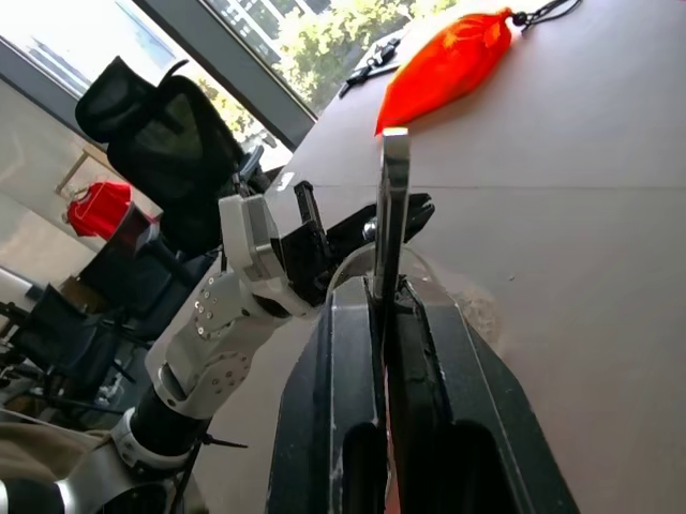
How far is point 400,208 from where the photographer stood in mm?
67

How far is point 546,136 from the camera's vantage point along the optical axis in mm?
383

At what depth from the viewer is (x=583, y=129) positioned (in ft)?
1.172

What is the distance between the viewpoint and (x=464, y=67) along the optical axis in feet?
1.678

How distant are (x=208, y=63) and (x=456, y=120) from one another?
2.623 feet

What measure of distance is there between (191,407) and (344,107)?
64.3cm

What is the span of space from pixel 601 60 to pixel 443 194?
188 millimetres

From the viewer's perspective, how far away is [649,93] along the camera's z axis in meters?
0.332

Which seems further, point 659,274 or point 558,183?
point 558,183

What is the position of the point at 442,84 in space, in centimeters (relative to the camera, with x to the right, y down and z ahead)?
(12.0, -22.5, 52.6)

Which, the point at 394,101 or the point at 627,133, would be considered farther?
the point at 394,101

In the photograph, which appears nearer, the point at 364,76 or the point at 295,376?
the point at 295,376

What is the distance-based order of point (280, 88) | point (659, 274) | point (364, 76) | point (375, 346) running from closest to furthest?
point (375, 346), point (659, 274), point (364, 76), point (280, 88)

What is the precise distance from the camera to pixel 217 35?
1029 mm

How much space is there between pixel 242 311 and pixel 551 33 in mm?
457

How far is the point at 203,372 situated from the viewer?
1.046ft

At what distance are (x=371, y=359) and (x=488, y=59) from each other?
0.544 metres

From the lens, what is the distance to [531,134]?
399 mm

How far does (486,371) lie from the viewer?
0.064 metres

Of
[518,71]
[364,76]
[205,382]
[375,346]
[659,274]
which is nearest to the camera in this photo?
[375,346]

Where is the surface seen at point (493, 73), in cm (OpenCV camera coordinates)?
(17.7, -22.9, 50.5)

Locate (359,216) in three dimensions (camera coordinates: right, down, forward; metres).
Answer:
(0.009, -0.030, 0.277)

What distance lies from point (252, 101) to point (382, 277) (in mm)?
1136
